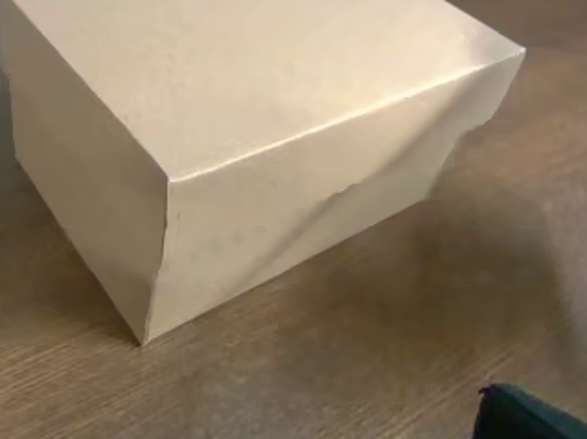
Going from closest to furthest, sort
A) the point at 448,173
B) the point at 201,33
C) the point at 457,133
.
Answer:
1. the point at 201,33
2. the point at 457,133
3. the point at 448,173

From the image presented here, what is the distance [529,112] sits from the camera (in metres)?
0.462

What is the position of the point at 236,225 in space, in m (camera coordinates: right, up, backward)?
(-0.022, -0.002, -0.221)

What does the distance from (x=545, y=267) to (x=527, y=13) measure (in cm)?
32.5

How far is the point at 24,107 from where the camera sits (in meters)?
0.257

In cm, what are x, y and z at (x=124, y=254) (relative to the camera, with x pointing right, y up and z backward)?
(-6.7, -1.4, -22.8)

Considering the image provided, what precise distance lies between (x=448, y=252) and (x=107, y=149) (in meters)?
0.205

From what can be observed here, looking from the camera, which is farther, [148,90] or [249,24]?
[249,24]

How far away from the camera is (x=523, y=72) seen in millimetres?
503

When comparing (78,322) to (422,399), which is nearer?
(78,322)

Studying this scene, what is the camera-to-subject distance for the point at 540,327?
32.1cm

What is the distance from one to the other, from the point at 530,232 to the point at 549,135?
11.0 centimetres

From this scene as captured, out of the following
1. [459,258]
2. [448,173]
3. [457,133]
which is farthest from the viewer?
[448,173]

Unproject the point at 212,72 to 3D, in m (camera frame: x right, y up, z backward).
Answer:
(-0.031, 0.055, -0.221)

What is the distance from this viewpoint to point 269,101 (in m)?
0.217

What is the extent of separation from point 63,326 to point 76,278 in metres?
0.026

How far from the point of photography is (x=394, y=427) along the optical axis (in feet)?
0.853

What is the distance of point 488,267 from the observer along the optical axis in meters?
0.340

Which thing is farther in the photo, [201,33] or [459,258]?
[459,258]

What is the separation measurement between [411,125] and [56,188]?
161 mm

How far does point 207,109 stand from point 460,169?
23.0 centimetres

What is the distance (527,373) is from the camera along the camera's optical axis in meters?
0.299

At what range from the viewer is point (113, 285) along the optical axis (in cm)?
25.1
